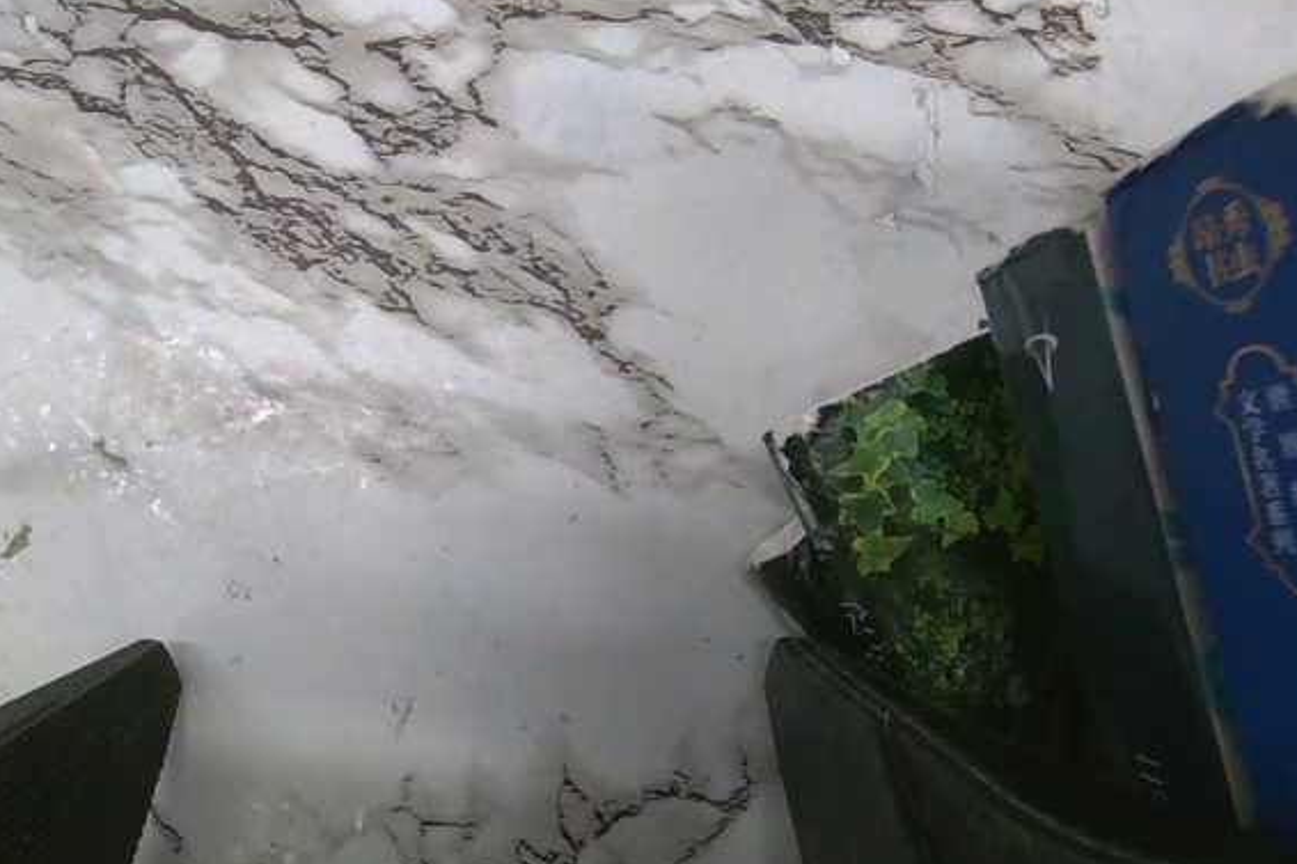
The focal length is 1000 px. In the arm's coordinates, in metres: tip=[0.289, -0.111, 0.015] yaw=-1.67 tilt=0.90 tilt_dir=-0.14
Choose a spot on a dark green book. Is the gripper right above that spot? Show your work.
Dark green book: pixel (1112, 553)
Spot straight below the gripper: (468, 656)
Offset right in the image ~ 0.069 m
Offset up in the image ~ 0.016 m
Image right, in the arm's axes = (cos(yaw), sin(yaw)) = (cos(-1.67), sin(-1.67)) = (-0.099, -0.995)
Image up, in the arm's axes = (-sin(yaw), cos(yaw)) = (0.995, -0.099)
Move = offset right * image right + offset up * image up = 0.069 * (-0.099, -0.995) + 0.016 * (0.995, -0.099) = (0.009, -0.070) m
Target = tip + move = (0.289, -0.111) + (0.009, -0.070) = (0.298, -0.181) m
Length of the move = sqrt(0.009**2 + (-0.070)**2) = 0.071 m
Lined up (within 0.02 m)? 0.071 >= 0.02, so no
